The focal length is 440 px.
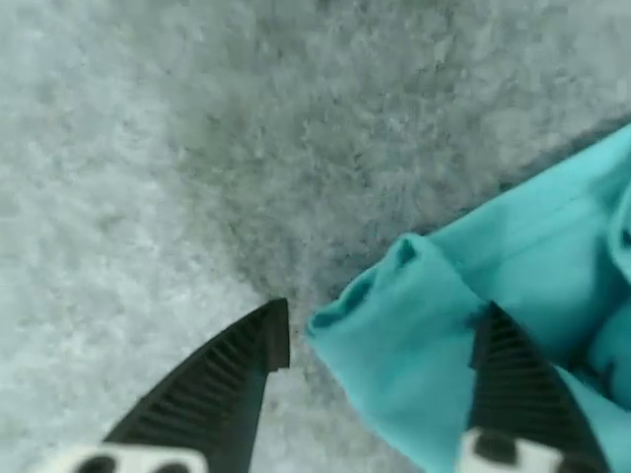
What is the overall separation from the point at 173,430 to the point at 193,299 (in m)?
0.049

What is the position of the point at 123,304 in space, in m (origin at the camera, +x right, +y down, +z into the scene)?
(-0.055, 0.019, 0.128)

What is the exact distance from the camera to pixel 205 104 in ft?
0.358

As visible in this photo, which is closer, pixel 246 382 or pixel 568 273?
pixel 246 382

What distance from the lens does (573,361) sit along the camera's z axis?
125mm

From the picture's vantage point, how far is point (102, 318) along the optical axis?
0.130 metres

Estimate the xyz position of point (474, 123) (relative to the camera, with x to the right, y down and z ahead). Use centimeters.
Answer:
(4.0, -2.8, 11.1)

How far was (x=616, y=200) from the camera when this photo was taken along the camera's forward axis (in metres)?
0.114

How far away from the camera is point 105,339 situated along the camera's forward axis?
132 mm

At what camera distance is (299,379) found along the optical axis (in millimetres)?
137

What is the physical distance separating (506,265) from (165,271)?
0.092 meters

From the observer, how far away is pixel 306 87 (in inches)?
4.25

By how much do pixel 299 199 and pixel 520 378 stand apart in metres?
0.066

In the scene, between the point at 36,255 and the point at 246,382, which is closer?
the point at 246,382

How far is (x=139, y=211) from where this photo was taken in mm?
118

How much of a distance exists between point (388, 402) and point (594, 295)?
6.4cm

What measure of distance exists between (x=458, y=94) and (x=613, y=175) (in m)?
0.045

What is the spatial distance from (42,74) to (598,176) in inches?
5.46

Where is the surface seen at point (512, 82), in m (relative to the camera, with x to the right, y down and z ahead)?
(0.048, -0.038, 0.108)

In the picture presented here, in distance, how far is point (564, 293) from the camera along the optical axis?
0.120 metres

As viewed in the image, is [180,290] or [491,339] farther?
[180,290]
